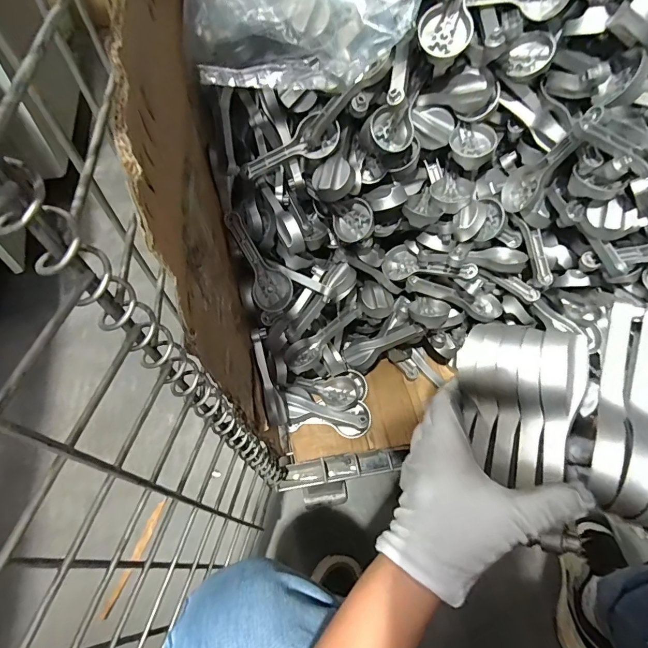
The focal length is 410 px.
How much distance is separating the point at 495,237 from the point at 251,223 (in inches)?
13.68

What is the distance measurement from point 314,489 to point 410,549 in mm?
482

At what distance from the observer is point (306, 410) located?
60.8 cm

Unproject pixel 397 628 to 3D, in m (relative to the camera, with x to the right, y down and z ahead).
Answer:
(0.040, 0.165, 0.220)

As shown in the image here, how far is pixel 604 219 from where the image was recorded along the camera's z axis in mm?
471

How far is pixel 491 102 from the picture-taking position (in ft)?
1.70

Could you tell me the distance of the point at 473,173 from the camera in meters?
0.57

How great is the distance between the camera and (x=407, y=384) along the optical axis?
26.56 inches

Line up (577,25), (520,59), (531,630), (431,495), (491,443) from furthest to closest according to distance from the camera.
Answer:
(531,630), (520,59), (577,25), (491,443), (431,495)

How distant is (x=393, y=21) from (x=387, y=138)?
0.441ft

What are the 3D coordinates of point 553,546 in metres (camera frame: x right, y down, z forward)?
(0.144, 0.139, 0.255)

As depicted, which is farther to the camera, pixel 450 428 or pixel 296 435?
pixel 296 435

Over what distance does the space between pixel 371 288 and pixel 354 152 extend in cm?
19.5

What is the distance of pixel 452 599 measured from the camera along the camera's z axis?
8.82 inches

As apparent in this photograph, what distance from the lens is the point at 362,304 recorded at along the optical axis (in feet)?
2.03

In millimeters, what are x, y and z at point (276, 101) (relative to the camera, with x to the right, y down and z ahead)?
(-60, -280, 514)

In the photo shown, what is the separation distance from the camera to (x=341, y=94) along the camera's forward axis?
1.593ft

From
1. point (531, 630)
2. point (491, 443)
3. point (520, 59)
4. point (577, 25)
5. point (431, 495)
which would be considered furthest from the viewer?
point (531, 630)

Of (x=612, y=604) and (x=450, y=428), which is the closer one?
(x=450, y=428)

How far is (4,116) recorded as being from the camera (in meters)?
0.15

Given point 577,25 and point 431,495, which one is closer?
point 431,495

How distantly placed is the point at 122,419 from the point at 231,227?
1.512 ft

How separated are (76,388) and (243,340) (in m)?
0.45
